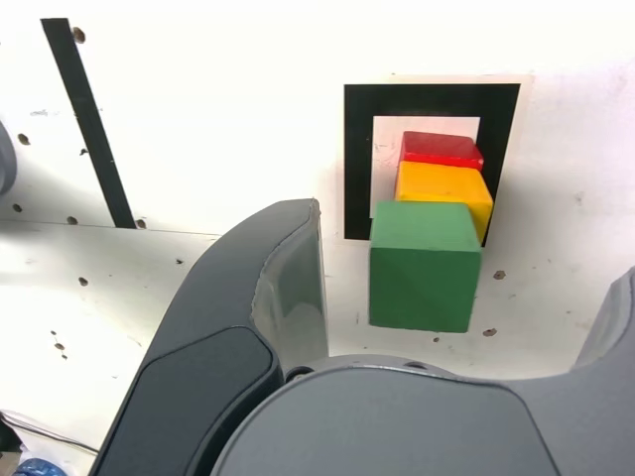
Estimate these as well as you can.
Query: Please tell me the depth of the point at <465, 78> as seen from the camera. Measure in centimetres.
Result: Estimated at 21.5 cm.
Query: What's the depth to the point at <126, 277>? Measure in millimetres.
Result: Maybe 345 mm.
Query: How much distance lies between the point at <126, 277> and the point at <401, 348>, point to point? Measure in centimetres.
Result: Around 25.0 cm, point to point.
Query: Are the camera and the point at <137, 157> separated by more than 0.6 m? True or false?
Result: False.
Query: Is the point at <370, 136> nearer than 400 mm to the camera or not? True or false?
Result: True.
